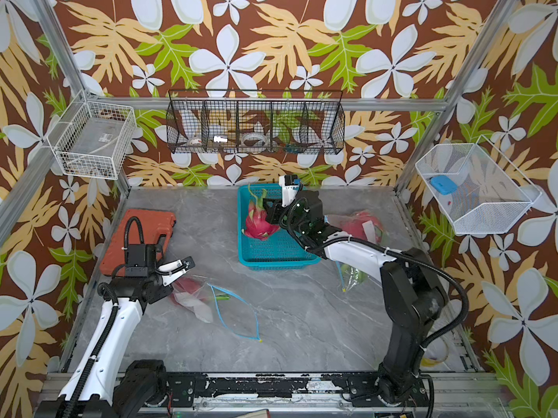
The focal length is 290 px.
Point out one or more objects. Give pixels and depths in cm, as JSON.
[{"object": "black base rail", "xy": [188, 388], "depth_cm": 75.8}, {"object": "blue sponge in basket", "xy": [442, 183], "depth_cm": 87.5}]
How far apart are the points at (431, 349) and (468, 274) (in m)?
0.256
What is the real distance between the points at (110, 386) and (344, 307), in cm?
69.6
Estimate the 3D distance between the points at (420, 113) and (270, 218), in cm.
67.0
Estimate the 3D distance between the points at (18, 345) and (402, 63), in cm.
127.8
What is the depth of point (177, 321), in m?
0.879
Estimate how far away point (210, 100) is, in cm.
92.2
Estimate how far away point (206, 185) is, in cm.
126.7
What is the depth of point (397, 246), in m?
1.050
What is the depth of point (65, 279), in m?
0.873
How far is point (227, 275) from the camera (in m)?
0.977
